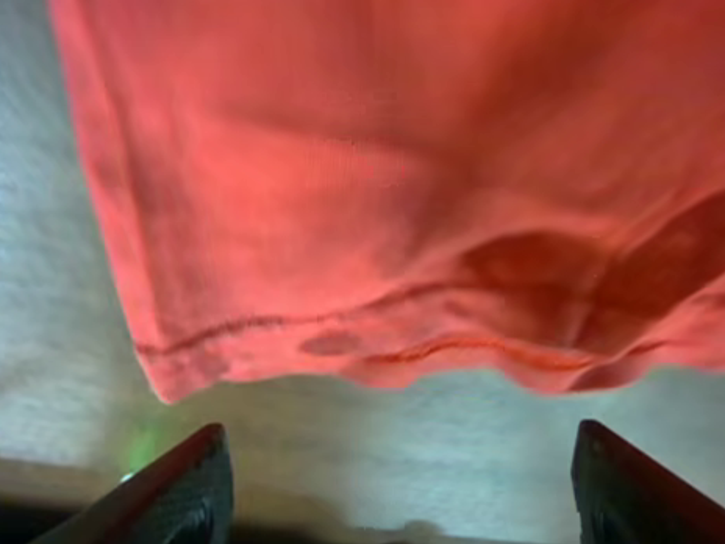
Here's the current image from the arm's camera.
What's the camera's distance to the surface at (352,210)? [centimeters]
11.7 centimeters.

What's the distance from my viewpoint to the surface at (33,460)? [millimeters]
175 millimeters.

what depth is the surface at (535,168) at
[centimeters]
11.0 centimeters.

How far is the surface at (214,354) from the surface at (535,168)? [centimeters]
9.7 centimeters.

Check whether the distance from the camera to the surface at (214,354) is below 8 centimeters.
No.

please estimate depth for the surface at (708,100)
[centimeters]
10.1 centimeters.

